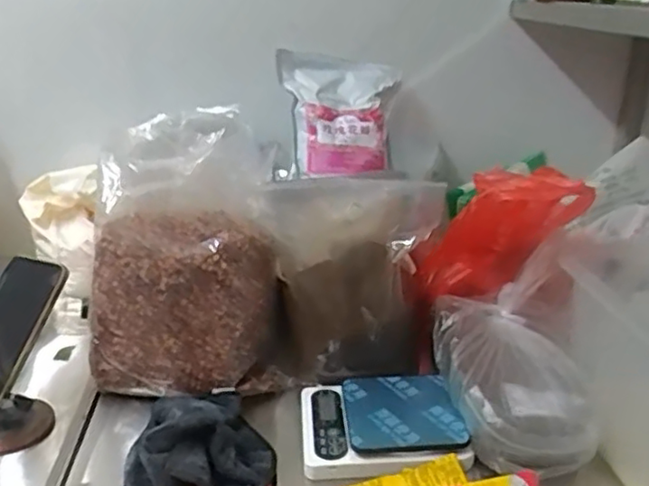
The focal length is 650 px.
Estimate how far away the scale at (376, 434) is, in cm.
69.9
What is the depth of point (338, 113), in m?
0.877
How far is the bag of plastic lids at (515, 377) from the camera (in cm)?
70.6
